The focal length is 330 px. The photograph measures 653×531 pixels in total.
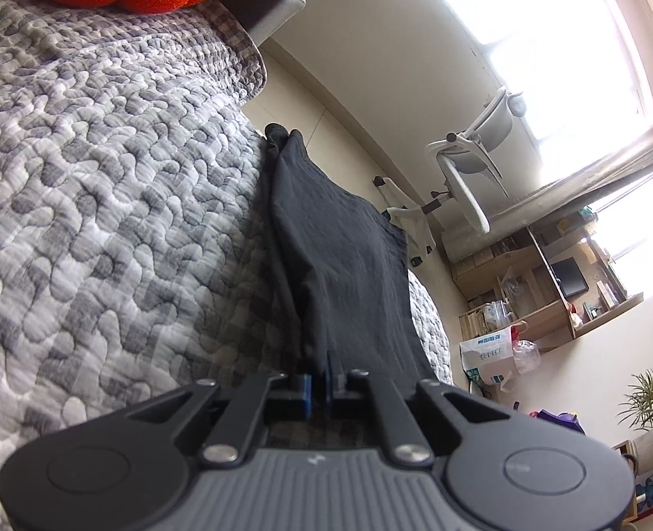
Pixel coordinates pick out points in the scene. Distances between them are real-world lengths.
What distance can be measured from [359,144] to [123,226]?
2145 mm

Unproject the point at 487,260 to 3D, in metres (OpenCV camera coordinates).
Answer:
(1.184, -0.048, 2.207)

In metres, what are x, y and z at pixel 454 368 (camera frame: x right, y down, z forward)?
(0.708, 0.555, 1.632)

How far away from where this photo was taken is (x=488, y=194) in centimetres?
216.8

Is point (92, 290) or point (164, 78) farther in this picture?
point (164, 78)

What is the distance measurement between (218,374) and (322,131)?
176.6 cm

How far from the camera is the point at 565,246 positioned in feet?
7.013

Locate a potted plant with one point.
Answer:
(648, 403)

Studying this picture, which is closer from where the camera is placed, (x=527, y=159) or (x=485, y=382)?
(x=485, y=382)

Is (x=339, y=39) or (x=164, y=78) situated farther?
(x=339, y=39)

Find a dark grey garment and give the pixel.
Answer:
(342,254)

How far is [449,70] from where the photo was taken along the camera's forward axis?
5.666 ft

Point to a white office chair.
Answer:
[465, 179]

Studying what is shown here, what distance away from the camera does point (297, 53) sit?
177.0 centimetres

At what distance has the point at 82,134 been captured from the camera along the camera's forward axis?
0.539 ft

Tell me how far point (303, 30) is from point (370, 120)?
0.765 metres

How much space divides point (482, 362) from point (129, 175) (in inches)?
74.73

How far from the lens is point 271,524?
40 mm

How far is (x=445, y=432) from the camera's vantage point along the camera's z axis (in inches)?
2.71

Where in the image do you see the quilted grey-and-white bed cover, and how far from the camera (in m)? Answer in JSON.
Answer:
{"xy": [102, 201], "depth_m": 0.160}

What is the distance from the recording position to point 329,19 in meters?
1.601
